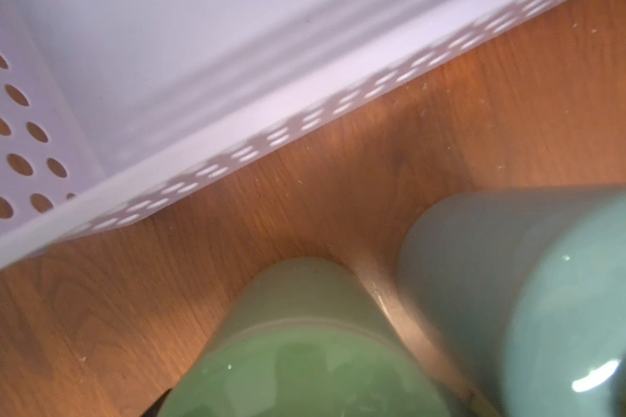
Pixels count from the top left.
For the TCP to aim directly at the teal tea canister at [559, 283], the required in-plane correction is two inches to the right and two inches up.
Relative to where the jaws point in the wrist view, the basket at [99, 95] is three inches up.
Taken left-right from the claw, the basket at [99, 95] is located four inches to the left.
